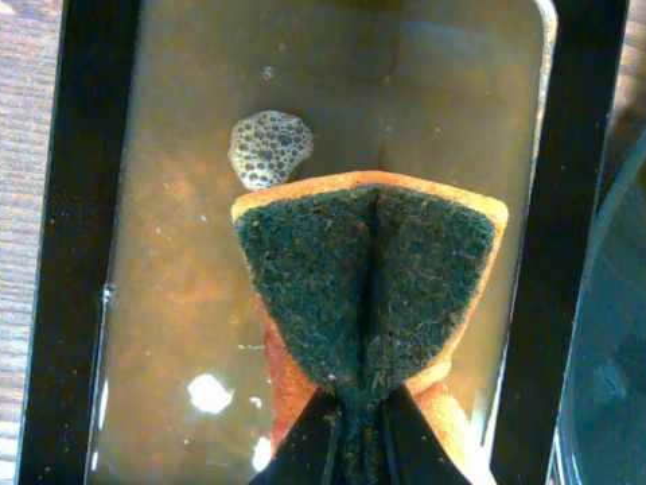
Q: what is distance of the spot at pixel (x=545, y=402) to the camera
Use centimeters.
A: It's about 16.8 cm away.
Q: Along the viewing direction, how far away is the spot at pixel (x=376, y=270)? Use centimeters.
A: 8.5 cm, roughly.
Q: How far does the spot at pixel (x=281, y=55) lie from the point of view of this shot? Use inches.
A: Its depth is about 7.1 in.
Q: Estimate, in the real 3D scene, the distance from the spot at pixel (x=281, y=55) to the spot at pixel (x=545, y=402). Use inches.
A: Roughly 6.9 in in a straight line.
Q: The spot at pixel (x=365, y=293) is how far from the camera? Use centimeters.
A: I'd say 8.5 cm.
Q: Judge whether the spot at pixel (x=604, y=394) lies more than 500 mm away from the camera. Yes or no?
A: no
